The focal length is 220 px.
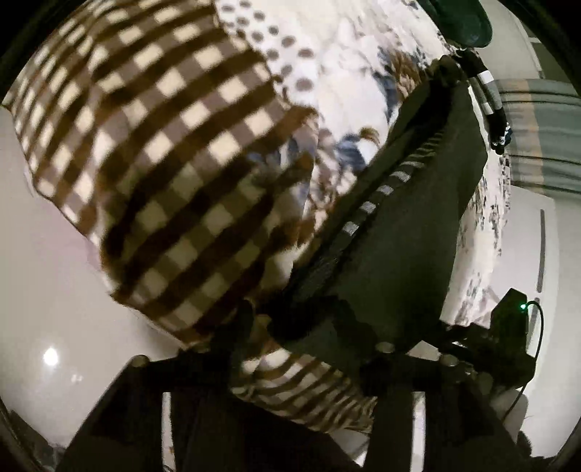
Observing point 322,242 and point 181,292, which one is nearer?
point 181,292

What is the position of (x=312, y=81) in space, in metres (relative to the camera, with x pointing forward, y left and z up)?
(0.116, -0.013, 0.108)

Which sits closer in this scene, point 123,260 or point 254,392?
point 123,260

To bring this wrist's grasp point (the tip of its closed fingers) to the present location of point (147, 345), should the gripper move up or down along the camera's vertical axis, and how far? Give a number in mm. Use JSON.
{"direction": "down", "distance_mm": 37}

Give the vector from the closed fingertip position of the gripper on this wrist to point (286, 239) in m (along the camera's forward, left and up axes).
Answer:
(0.007, 0.003, 0.038)

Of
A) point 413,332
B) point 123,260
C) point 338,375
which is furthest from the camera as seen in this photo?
point 413,332

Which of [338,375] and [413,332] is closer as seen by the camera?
[338,375]

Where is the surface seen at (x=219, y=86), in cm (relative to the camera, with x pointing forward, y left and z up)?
(10.3, 4.3, 9.5)

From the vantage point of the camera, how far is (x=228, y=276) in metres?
0.13

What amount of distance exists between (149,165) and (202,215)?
4.3 centimetres

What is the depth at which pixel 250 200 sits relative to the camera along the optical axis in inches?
5.07

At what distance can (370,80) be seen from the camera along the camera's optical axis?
0.525 feet

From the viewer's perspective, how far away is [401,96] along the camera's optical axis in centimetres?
18.8

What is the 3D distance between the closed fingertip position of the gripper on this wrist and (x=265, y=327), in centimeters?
2.9

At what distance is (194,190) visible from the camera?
0.11 m

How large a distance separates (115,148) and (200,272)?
0.289 feet

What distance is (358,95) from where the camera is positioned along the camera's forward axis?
15.5 cm

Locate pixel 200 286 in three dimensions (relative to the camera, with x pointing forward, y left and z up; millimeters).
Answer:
(124, 55, -25)

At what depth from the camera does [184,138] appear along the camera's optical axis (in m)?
0.10

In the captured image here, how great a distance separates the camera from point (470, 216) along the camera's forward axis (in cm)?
38.9

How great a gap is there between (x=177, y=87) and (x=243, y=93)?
4.2 cm

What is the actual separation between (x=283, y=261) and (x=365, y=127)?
133mm

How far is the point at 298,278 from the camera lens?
0.15 meters

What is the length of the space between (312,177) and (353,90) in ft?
0.31

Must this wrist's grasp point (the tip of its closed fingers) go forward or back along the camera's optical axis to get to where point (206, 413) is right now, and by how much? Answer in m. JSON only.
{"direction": "back", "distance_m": 0.081}

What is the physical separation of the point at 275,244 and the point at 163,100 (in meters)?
0.11

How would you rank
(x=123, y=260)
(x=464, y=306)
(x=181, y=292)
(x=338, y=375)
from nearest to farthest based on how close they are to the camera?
1. (x=123, y=260)
2. (x=181, y=292)
3. (x=338, y=375)
4. (x=464, y=306)
